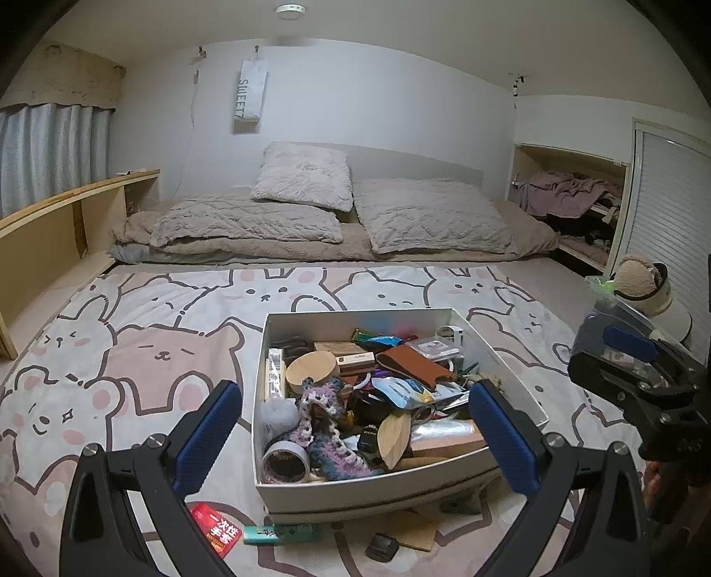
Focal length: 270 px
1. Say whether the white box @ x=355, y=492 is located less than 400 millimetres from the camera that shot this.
Yes
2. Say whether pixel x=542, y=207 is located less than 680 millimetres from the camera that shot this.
No
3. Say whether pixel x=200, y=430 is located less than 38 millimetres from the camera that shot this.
No
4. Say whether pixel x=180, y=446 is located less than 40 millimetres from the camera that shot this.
No
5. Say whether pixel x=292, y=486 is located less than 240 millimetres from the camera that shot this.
Yes
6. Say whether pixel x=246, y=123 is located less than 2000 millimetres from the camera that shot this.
Yes
